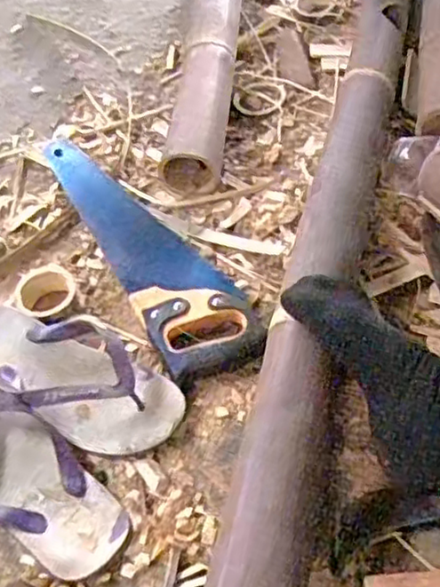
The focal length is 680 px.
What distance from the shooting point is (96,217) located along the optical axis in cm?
86.1

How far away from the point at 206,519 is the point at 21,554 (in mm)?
165

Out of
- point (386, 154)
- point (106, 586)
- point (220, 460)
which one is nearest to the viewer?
point (106, 586)

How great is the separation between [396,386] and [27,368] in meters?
0.366

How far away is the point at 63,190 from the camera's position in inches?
35.08

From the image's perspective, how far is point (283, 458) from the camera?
57.4 cm

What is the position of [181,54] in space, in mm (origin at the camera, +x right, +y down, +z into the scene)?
(-61, -378, 1058)

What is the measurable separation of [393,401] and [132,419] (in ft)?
0.827

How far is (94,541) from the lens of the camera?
24.32 inches

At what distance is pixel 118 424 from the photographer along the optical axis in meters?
0.675

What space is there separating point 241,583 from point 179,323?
0.976 ft

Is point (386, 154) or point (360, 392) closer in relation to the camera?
point (360, 392)

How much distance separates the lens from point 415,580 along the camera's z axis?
21.01 inches

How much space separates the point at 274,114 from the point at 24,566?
2.130 ft

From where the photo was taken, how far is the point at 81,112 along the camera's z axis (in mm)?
998

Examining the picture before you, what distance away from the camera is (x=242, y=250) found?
797 millimetres

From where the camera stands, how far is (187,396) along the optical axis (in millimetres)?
696

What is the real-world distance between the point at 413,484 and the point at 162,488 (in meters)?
0.231

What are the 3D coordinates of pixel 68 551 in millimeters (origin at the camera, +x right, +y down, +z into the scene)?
(-132, 225, 615)

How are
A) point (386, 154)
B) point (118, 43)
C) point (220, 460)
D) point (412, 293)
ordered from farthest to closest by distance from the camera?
point (118, 43) > point (386, 154) > point (412, 293) > point (220, 460)

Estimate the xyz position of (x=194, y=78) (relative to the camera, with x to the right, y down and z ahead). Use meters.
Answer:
(-0.034, -0.286, 0.889)

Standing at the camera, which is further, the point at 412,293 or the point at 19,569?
the point at 412,293

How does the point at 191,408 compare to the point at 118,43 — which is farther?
the point at 118,43
